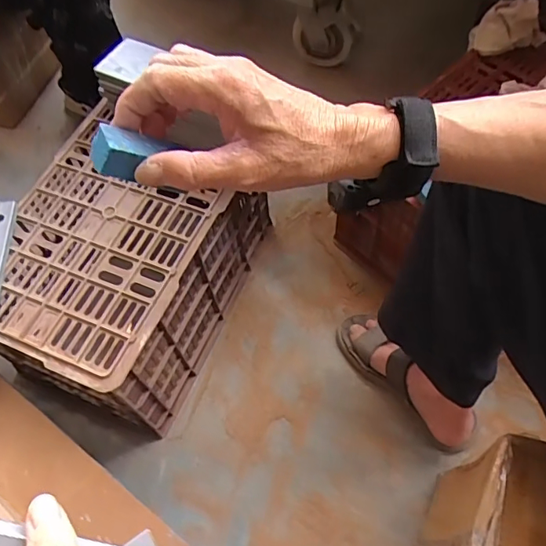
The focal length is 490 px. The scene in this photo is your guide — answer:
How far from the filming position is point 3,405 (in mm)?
671

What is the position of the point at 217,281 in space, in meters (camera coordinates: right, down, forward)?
(-0.091, 0.014, 0.812)

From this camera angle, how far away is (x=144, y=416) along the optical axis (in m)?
0.705

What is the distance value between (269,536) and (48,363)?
388 mm

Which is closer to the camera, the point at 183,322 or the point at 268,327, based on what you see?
the point at 183,322

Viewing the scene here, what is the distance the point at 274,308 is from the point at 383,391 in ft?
0.772

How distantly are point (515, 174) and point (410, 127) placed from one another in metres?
0.089

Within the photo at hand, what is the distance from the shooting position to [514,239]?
39.8 cm

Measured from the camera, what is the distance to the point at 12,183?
1022mm

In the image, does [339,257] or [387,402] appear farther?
[339,257]

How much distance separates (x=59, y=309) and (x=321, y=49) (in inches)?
29.65

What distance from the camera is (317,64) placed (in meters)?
1.108

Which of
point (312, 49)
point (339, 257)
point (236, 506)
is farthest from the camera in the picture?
point (312, 49)

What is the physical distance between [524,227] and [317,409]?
1.607ft

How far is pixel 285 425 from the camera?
777 mm

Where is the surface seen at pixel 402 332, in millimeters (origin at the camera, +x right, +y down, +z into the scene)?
(174, 80, 664)

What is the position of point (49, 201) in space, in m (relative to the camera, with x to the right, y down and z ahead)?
(-0.330, -0.105, 0.731)

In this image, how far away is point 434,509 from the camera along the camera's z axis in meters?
0.669

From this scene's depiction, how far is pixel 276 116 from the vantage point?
295mm

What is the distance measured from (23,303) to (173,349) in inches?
8.39

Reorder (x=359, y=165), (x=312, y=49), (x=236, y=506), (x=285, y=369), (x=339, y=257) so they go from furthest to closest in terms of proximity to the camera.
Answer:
(x=312, y=49) → (x=339, y=257) → (x=285, y=369) → (x=236, y=506) → (x=359, y=165)

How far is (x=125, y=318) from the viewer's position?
0.622 m

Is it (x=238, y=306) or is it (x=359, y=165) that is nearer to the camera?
(x=359, y=165)
